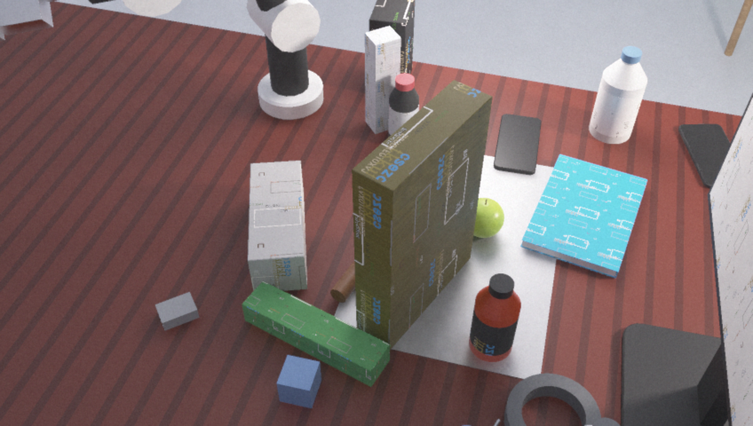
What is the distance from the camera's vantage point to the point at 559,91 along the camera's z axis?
138.1 cm

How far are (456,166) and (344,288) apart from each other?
251mm

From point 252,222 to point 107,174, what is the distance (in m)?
0.32

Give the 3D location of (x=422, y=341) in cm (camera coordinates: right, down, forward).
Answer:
(6.0, 16.9, 100.6)

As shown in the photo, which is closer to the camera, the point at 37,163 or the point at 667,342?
the point at 667,342

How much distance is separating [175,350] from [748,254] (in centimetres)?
69.7

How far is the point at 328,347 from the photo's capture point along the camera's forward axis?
0.96 m

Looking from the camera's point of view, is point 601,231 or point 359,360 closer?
point 359,360

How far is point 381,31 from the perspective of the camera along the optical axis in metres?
1.20

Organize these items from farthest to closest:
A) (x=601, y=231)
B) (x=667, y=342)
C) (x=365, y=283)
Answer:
(x=601, y=231)
(x=667, y=342)
(x=365, y=283)

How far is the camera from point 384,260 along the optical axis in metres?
0.87

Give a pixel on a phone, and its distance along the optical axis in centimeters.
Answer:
(705,148), 126.2 centimeters

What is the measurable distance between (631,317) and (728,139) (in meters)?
0.43

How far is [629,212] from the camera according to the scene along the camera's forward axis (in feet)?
3.77

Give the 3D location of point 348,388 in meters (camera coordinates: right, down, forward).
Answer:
(-0.035, 0.220, 0.959)

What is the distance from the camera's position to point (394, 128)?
4.106ft

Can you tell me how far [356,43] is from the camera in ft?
8.96

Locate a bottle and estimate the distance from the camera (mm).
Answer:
[619,98], 1216 mm

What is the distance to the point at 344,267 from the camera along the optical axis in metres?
1.09
